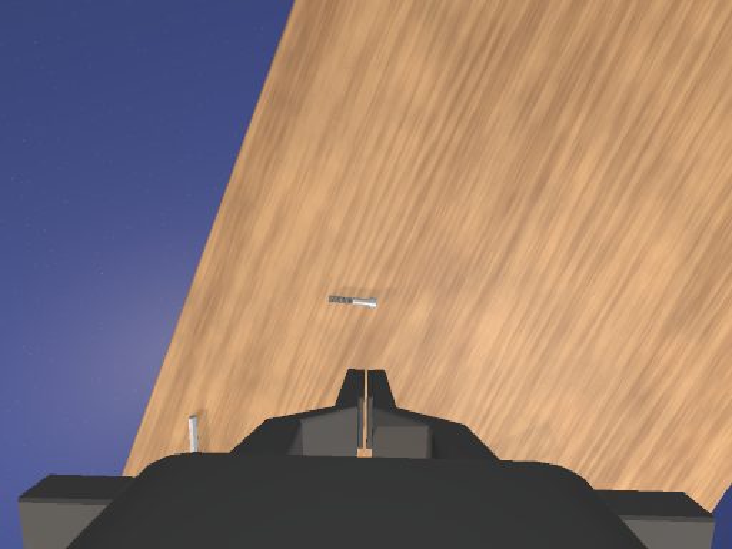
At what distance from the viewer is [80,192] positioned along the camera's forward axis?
3.805 feet

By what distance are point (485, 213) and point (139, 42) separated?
1505 millimetres

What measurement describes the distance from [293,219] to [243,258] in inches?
2.15

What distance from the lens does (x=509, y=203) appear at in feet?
0.79

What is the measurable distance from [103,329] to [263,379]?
141.0 centimetres

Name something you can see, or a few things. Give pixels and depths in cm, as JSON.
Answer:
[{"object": "bolt", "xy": [355, 300], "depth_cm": 24.4}]

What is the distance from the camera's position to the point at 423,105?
0.757 feet

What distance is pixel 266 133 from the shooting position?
236mm

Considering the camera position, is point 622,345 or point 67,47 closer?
point 622,345

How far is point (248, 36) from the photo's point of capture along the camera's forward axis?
1075mm

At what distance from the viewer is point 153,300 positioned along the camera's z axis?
1211 mm

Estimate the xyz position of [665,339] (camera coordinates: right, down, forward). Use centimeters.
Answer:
(25.8, 5.6, 25.1)

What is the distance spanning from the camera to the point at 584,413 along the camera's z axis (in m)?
0.26

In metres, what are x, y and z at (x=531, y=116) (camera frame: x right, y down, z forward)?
(0.131, -0.125, 0.230)

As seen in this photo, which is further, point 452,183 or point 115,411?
point 115,411

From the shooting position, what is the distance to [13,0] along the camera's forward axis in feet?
3.53

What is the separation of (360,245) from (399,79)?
0.13 m

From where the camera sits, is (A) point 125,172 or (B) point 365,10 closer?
(B) point 365,10
